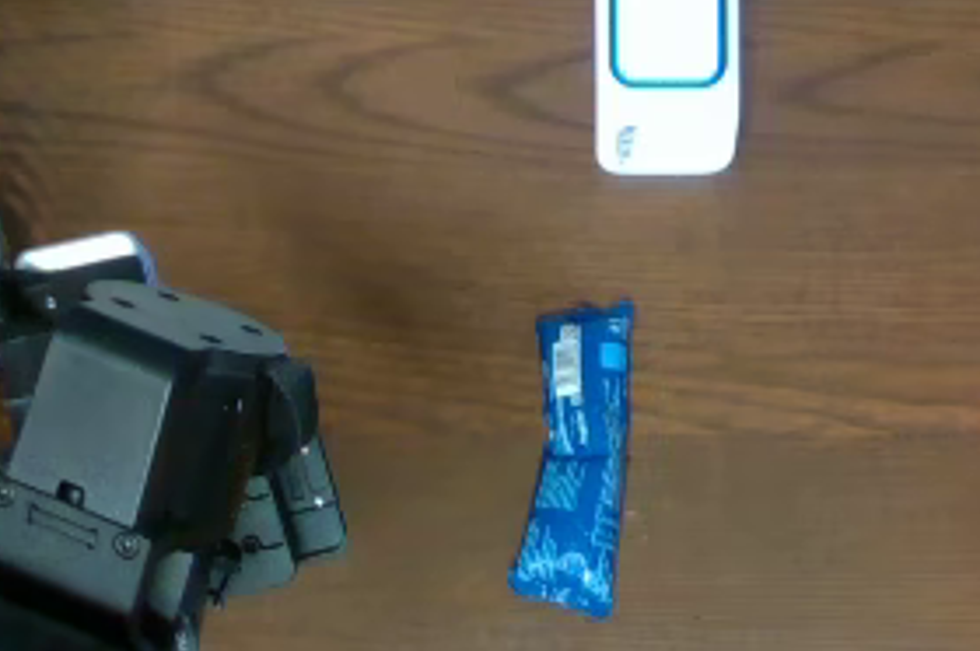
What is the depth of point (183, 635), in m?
0.457
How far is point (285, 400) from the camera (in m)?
0.571
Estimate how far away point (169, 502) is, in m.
0.440
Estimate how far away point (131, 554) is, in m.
0.422
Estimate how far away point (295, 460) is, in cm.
57.2
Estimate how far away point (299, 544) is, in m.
0.583
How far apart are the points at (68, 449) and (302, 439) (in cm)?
16.2
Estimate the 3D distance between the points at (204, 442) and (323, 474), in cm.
13.8
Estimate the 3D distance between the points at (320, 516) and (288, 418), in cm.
3.7
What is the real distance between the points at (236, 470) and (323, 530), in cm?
13.0
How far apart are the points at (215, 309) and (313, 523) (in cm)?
13.2
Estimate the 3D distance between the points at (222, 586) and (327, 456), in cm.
5.9
